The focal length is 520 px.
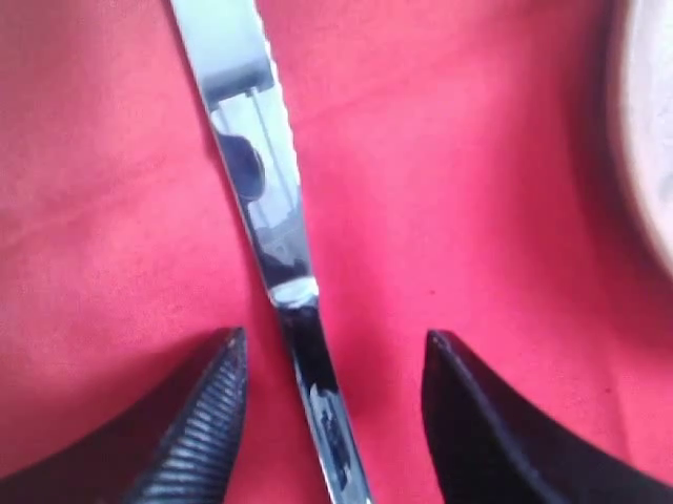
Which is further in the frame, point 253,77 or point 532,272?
point 532,272

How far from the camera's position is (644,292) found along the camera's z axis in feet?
0.49

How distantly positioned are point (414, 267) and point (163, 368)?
0.06m

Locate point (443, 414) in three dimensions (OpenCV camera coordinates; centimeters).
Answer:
(2.1, 3.7, 10.2)

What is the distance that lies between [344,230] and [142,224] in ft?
0.15

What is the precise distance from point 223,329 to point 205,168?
0.04m

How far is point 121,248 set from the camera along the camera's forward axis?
11.3cm

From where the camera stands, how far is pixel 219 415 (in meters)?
0.10

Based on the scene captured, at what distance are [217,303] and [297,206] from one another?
1.15 inches

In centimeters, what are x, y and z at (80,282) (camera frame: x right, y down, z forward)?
(-5.5, 1.2, 11.2)

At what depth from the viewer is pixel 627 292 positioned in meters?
0.15

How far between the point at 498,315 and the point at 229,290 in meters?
0.07

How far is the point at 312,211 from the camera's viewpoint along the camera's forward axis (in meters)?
0.12

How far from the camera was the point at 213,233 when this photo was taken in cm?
11.8

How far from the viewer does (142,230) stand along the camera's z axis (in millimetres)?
114

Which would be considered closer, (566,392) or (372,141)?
(372,141)

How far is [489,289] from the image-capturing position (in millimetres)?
137

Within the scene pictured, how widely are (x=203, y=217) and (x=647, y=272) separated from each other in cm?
12.3

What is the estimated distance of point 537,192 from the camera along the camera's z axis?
13.6 cm

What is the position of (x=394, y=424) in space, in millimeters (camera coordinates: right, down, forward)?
(16, 51, 136)

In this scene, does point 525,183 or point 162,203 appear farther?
point 525,183
